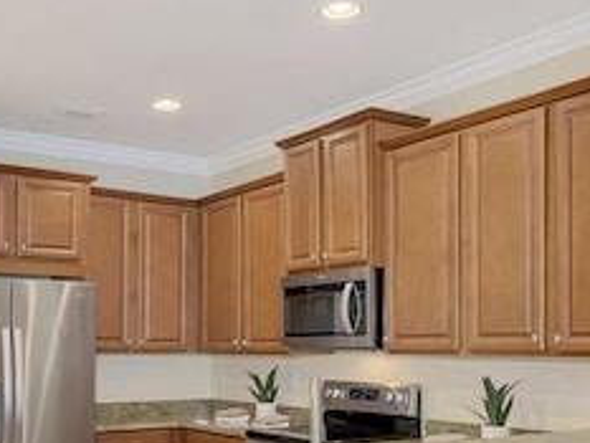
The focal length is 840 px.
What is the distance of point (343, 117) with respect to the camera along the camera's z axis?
15.6ft

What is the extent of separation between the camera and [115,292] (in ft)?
17.8

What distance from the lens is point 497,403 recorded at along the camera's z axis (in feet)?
12.9

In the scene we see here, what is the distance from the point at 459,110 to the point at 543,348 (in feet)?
4.43

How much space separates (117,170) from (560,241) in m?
3.25

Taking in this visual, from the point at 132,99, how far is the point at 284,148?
2.88 feet

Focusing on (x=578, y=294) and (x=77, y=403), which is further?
(x=77, y=403)

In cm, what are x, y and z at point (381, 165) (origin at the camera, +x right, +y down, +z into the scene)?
(41, -26, 434)

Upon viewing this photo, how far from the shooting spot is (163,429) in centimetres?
526

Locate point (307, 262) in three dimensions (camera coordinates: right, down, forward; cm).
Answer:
(6, 23, 466)

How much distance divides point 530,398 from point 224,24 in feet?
7.11

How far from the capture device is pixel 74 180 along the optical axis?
507cm

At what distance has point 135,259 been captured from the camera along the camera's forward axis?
5.55 m

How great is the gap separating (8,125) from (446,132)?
262 cm

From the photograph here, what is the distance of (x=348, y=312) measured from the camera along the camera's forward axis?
4330mm

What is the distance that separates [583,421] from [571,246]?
2.70 feet

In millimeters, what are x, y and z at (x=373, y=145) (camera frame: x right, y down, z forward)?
(374, -357, 4345)

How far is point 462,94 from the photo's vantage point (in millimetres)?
4329

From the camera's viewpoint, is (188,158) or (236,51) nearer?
(236,51)

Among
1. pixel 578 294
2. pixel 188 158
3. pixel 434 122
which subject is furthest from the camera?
pixel 188 158

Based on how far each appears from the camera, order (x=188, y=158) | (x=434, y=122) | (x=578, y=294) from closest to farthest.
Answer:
(x=578, y=294) < (x=434, y=122) < (x=188, y=158)

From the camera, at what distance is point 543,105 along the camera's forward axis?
142 inches
